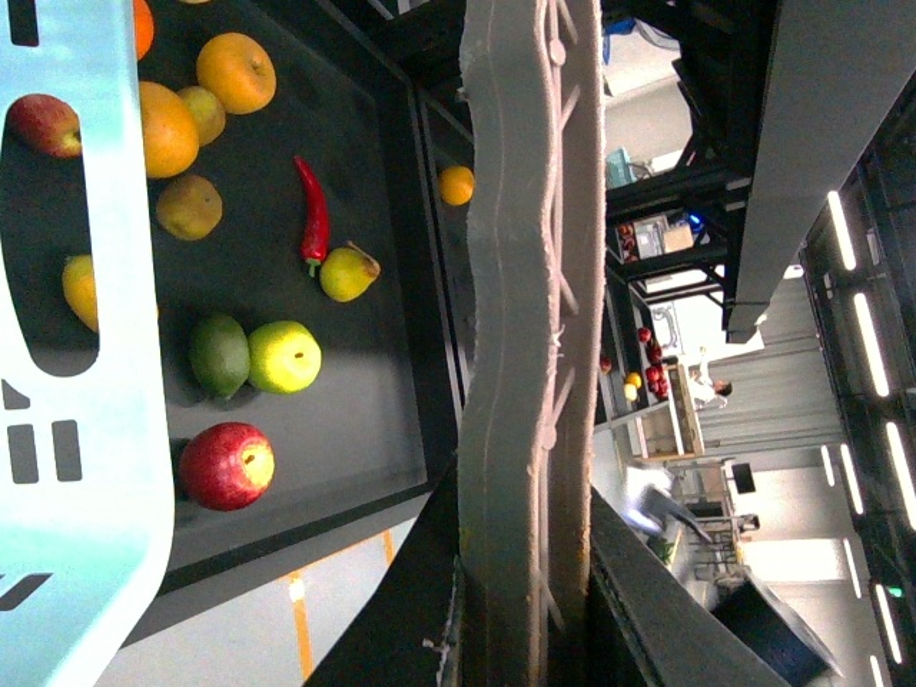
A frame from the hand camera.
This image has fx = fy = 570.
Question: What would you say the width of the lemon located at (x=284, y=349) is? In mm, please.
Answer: 76 millimetres

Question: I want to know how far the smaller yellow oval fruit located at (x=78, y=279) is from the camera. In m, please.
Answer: 0.431 metres

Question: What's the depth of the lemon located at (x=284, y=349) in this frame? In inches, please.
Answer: 23.3 inches

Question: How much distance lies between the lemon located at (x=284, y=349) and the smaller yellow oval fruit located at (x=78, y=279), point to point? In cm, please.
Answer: 20.1 centimetres

